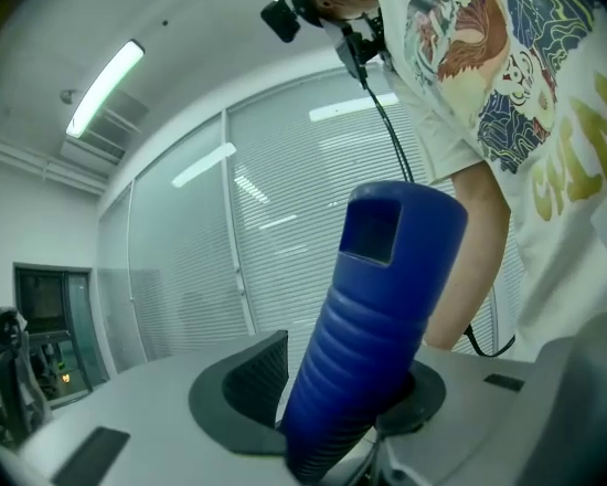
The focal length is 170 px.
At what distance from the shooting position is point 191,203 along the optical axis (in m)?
1.054

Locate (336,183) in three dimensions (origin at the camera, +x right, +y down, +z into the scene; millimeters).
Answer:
(167, -308, 831)

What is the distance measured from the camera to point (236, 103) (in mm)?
1109

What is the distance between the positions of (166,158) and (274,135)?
1.136 meters

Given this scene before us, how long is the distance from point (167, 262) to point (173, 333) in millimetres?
532

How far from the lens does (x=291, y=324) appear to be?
0.801 metres

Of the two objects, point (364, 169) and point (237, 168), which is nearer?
point (364, 169)

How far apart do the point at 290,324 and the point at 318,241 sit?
44.8 cm

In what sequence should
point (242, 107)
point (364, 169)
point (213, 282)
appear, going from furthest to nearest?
point (242, 107)
point (213, 282)
point (364, 169)

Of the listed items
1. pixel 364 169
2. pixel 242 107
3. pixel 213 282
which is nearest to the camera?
pixel 364 169

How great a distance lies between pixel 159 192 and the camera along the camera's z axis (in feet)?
3.892

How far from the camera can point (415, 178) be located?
28.73 inches

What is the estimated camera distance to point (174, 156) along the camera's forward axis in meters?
1.201

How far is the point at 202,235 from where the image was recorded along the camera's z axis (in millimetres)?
989

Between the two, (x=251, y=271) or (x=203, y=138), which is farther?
(x=203, y=138)

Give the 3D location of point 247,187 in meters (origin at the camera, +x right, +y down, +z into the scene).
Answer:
(-0.336, -0.337, 0.962)

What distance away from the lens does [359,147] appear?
32.40 inches

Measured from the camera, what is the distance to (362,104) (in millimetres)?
851

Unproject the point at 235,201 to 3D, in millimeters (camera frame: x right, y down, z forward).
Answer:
(-412, -252, 967)

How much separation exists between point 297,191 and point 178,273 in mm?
983

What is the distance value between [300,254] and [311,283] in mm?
153

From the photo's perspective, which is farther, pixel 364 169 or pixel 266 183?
pixel 266 183

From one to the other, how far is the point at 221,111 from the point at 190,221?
3.141ft
